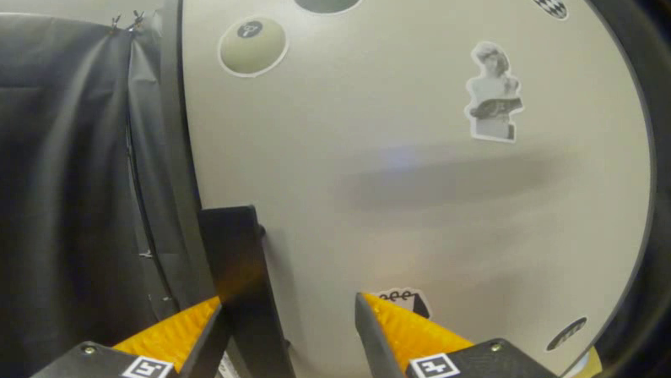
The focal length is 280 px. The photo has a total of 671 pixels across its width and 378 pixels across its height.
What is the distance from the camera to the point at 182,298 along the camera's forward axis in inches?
28.28

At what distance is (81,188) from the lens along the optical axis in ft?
1.91

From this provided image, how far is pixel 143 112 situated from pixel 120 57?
0.868 ft

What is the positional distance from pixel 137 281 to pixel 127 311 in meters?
0.16

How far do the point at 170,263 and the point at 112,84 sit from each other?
26.88 inches

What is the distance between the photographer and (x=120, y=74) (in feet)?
1.99

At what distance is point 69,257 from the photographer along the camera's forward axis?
53.9cm

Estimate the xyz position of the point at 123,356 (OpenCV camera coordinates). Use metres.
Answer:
(-0.074, 0.071, 0.059)

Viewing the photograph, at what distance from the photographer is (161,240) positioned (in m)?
0.69

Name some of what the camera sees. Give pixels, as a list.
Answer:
- dark handle (243, 289)
- cabinet door (412, 196)

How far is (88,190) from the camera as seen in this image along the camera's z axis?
1.973ft

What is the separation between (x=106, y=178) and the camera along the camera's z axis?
65.0 cm

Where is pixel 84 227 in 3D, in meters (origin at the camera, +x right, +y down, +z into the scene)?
(-0.782, 0.143, 0.597)

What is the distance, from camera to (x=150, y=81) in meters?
0.62
